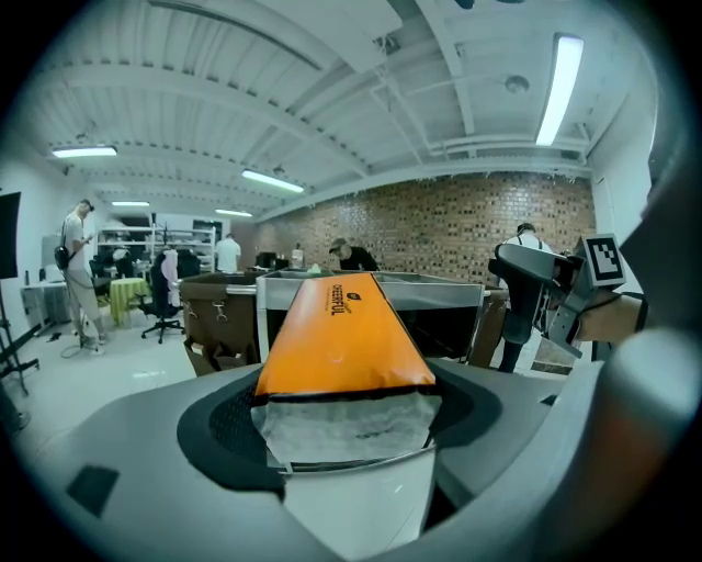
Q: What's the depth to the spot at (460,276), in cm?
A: approximately 198.9 cm
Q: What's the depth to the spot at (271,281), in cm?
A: approximately 38.8 cm
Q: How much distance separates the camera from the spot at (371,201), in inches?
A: approximately 112.7 in
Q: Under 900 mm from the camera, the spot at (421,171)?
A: no
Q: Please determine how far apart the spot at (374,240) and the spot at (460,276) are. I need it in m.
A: approximately 1.492 m
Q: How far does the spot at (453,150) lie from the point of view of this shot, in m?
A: approximately 1.603 m
